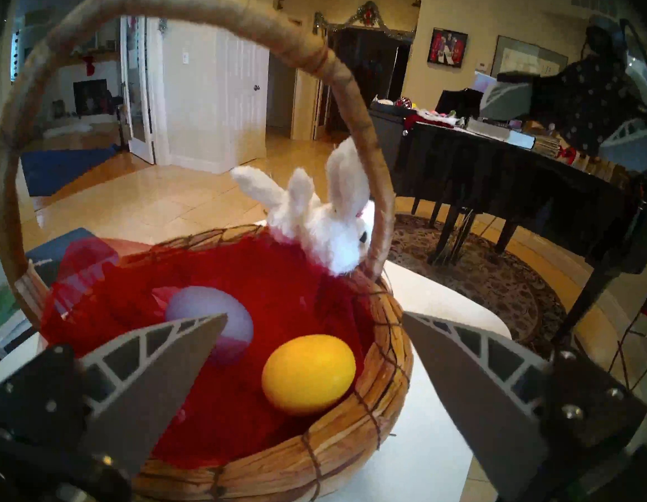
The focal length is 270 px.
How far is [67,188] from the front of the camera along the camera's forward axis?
221.5cm

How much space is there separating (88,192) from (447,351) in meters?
3.147

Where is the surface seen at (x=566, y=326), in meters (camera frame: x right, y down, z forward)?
(1.296, 0.406, 1.262)

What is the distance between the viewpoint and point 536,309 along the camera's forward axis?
1649 millimetres

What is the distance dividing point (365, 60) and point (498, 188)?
158.40 inches

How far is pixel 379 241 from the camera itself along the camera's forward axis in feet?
0.643

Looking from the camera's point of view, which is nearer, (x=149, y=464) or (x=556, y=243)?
(x=149, y=464)

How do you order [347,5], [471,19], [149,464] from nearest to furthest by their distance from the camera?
[149,464] < [471,19] < [347,5]

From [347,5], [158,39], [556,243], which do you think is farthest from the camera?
[347,5]

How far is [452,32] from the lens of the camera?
2178 millimetres

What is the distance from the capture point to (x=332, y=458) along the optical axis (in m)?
0.107

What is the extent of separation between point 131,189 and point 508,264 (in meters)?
3.395

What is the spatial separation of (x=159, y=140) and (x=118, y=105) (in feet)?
3.682

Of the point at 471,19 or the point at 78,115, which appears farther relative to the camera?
the point at 78,115

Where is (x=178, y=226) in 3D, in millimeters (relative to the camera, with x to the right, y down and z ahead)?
(-1079, -179, 1929)

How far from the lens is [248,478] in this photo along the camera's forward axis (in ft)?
0.311

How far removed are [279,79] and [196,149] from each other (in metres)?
2.149

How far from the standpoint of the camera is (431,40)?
229.9cm

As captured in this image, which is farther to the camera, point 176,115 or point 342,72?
point 176,115

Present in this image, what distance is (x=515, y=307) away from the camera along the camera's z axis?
1654 mm

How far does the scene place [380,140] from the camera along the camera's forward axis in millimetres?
1249

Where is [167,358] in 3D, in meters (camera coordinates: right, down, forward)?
(-0.044, 0.031, 0.073)

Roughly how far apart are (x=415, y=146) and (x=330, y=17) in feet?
13.246
